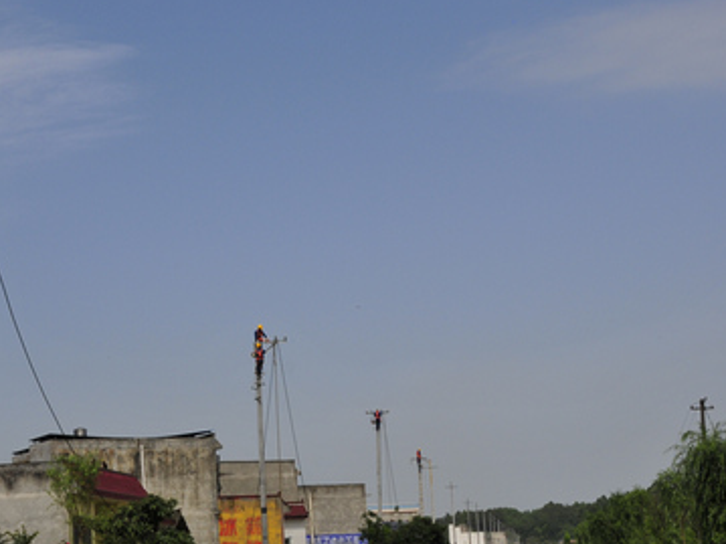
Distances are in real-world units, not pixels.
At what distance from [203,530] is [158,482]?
373 centimetres

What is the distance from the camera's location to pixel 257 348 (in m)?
61.7

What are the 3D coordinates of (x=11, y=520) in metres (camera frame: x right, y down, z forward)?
(-13.19, 9.35, 43.35)

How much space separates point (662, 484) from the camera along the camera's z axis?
6333 cm

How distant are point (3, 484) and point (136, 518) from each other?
372 inches

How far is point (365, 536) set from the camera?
79892mm

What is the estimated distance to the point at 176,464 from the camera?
2615 inches

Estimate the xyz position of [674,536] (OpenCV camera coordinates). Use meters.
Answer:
(14.66, 12.55, 57.26)

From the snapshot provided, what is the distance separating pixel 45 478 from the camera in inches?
1720

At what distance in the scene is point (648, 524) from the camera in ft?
222

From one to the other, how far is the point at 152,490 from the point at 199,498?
269 centimetres

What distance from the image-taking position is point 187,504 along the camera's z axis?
65868 millimetres

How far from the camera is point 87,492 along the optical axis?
34.9m

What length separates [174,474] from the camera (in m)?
66.4

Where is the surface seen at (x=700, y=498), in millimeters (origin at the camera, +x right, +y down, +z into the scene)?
(10751, 7263, 38825)

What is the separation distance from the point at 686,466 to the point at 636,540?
29836 millimetres
